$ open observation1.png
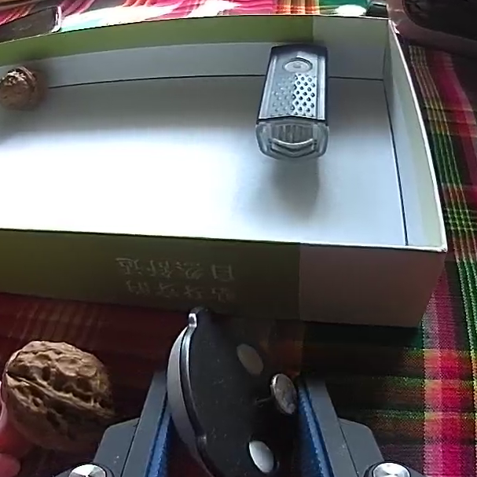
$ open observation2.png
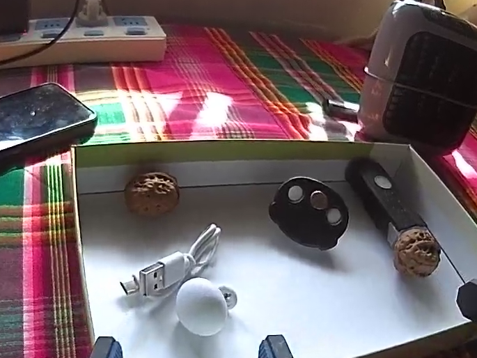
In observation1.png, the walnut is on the left.
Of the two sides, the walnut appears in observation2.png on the left.
